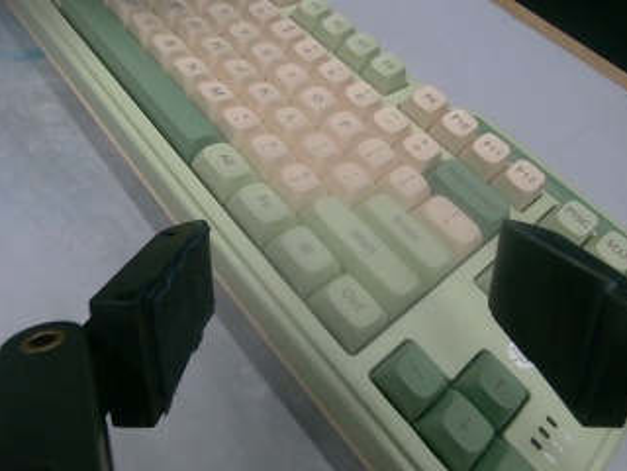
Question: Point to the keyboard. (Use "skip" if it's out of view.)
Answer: (316, 165)

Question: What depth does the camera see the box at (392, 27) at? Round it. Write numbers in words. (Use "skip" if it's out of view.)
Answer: skip

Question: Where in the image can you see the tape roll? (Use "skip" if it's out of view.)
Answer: skip

